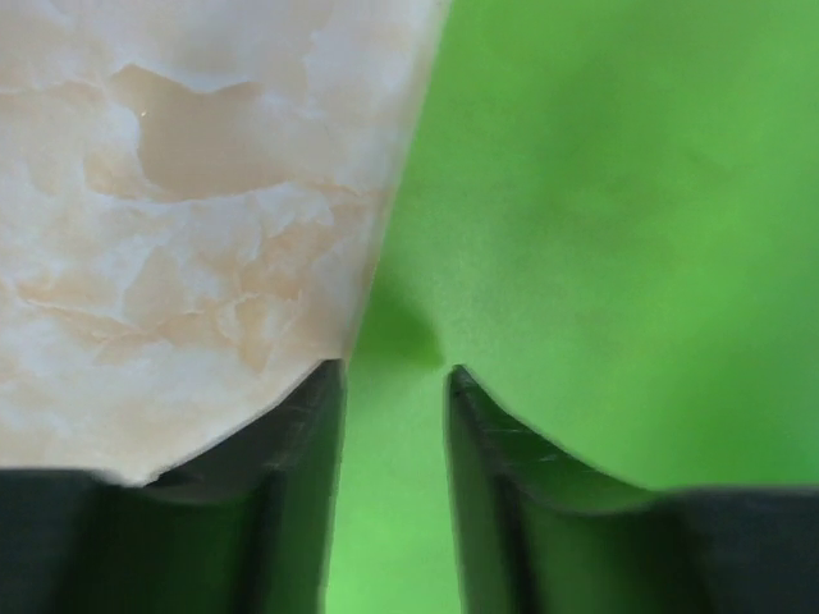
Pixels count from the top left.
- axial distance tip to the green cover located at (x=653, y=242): 4.2 cm
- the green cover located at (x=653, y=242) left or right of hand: right
